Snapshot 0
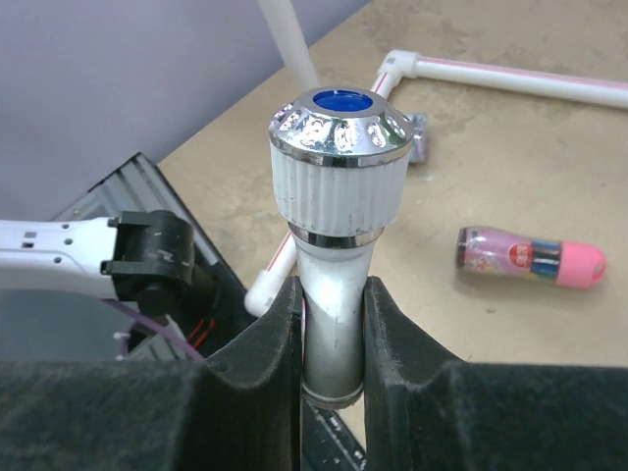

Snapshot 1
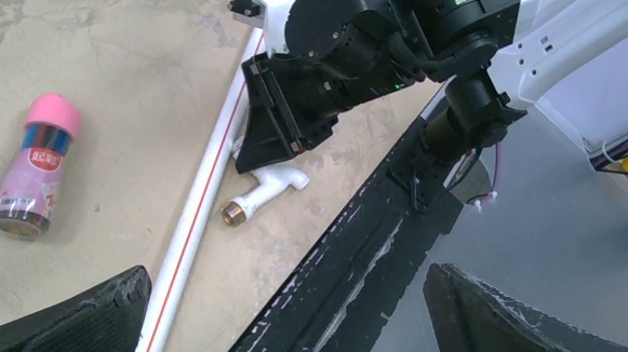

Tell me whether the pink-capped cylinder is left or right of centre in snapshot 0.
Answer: right
